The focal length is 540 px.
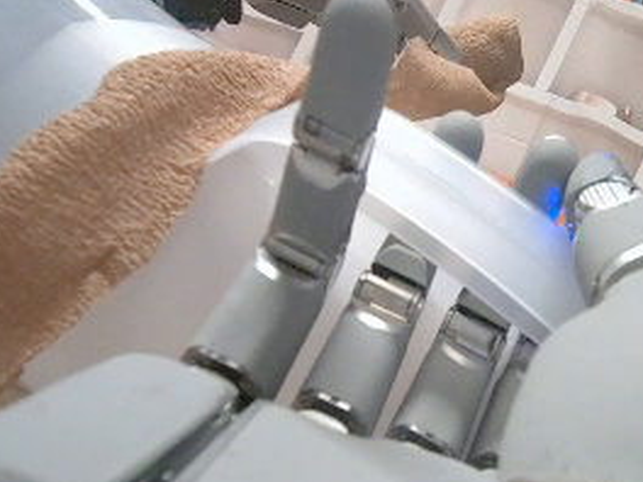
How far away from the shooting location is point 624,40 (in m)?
0.656

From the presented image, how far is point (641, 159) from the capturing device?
0.592 m

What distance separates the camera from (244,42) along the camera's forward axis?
3.217 feet

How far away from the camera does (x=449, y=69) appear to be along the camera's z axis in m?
0.387
